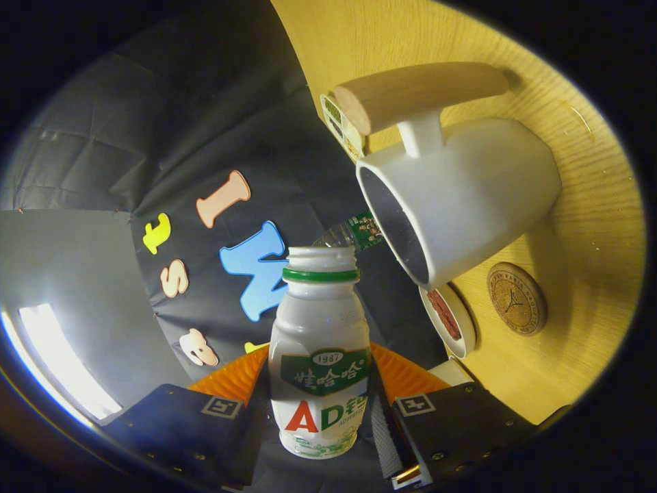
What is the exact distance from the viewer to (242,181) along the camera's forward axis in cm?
89.2

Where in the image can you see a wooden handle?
[418, 92]

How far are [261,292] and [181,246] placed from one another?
0.53 metres

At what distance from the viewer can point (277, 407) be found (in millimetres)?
91

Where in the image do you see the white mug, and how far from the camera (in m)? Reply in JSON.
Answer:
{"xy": [459, 198], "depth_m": 0.068}

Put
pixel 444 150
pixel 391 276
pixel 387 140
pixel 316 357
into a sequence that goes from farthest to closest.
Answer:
pixel 391 276 → pixel 387 140 → pixel 316 357 → pixel 444 150

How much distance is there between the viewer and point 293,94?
84.5 centimetres

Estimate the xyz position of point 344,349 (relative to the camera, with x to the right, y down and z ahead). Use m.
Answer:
(0.008, 0.055, 0.094)

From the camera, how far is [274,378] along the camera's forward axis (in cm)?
9.3

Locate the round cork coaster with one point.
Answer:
(516, 298)

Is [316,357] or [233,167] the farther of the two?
[233,167]

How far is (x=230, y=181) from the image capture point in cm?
90.6

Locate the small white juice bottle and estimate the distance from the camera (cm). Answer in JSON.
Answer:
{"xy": [319, 355], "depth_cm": 9.0}

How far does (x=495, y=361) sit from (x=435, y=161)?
33.6 centimetres

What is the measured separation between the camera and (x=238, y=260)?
2.797ft

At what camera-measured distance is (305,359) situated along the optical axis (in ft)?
0.29

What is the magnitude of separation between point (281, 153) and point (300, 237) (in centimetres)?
43.1

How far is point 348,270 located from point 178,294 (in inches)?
45.57

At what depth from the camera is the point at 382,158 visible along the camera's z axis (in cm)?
7.8

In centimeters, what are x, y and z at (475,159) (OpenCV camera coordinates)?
(5.7, -3.9, 6.6)

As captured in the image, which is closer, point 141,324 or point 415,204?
point 415,204

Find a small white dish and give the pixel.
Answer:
(449, 320)
